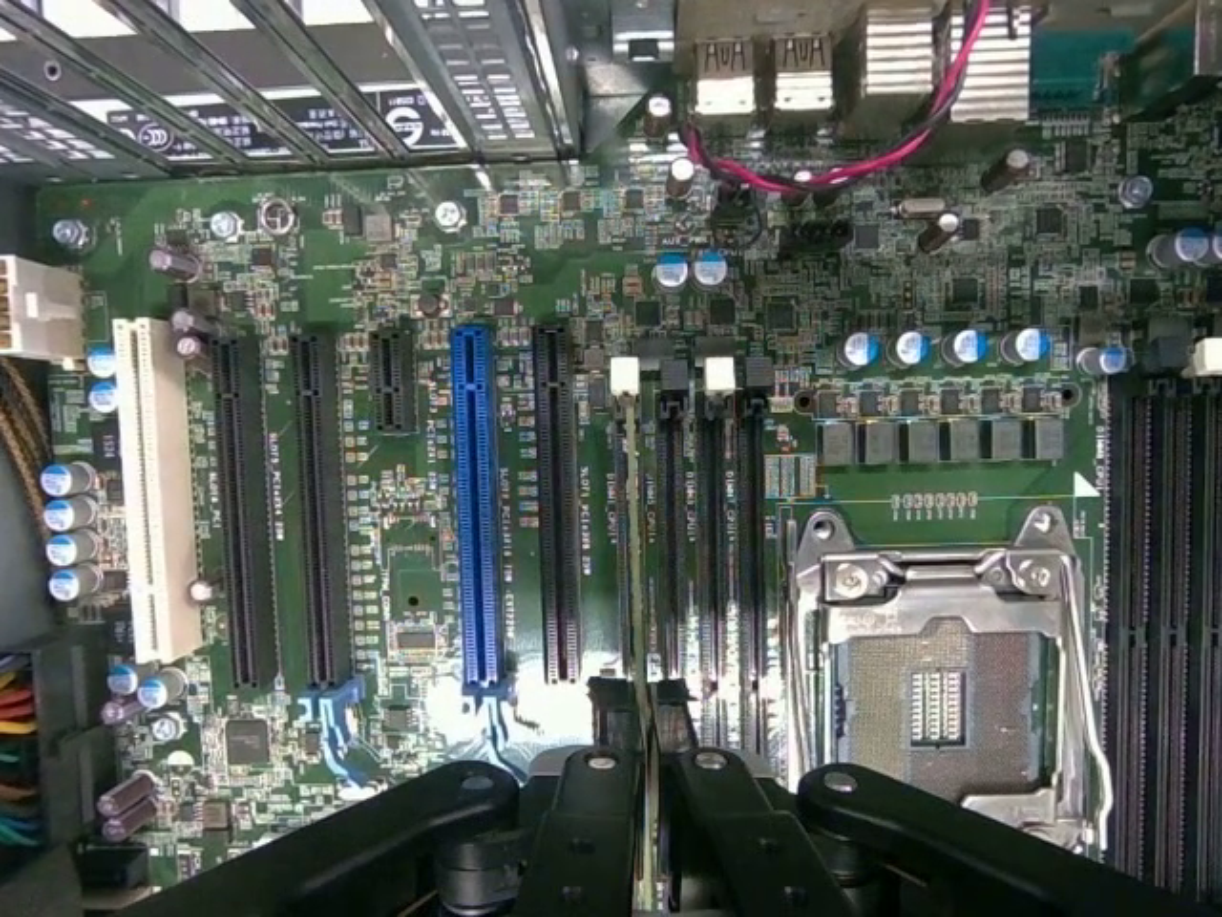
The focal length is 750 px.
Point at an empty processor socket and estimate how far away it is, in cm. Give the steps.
Pixel: (948, 696)
Opposite edges: (822, 693), (1074, 661)
Span in the image = sqrt((1074 - 822)^2 + (693 - 661)^2) = 254 px
Actual span ≈ 6.4 cm
Distance from the camera = focal length * actual span / span in the image = 750 * 6.4 / 254 = 18.9 cm
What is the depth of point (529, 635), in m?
0.20
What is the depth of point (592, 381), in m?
0.19
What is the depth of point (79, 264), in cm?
19.5
